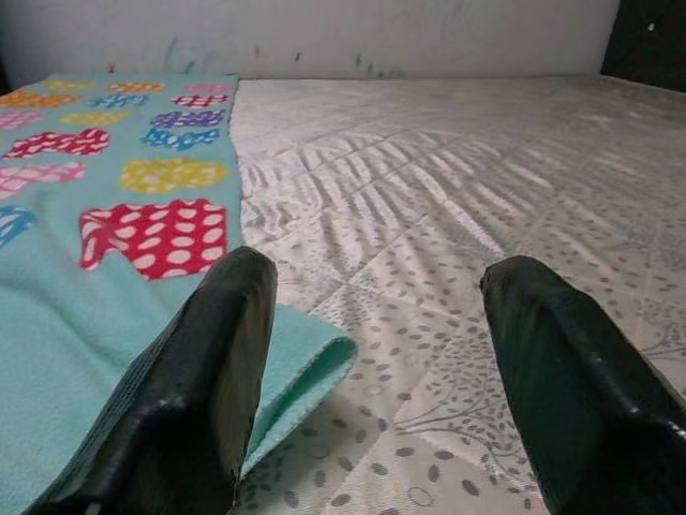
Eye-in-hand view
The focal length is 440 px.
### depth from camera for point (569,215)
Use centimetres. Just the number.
47.1

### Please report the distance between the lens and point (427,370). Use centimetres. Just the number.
26.5

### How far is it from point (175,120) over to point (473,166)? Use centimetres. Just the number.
56.1

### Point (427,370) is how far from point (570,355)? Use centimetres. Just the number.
20.9

